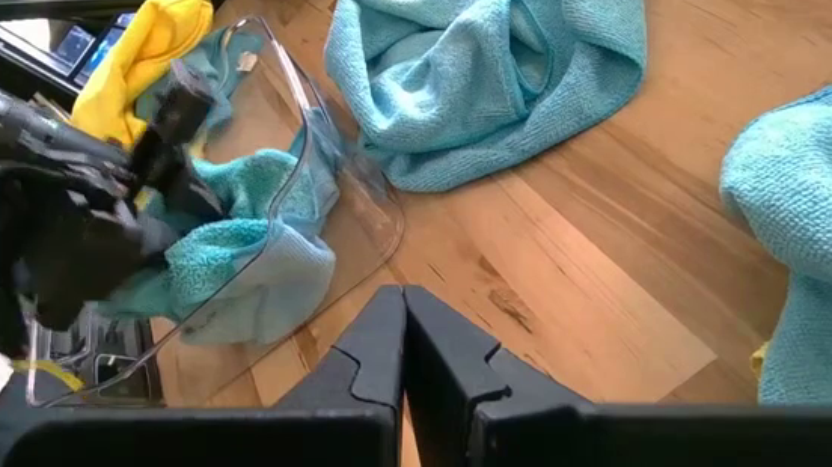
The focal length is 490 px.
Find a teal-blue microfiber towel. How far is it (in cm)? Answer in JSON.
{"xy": [487, 53], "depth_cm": 27.5}
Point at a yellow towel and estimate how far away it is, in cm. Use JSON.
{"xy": [168, 27], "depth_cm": 47.0}
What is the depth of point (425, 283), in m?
0.288
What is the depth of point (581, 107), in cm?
25.9
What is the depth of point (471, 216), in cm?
28.7
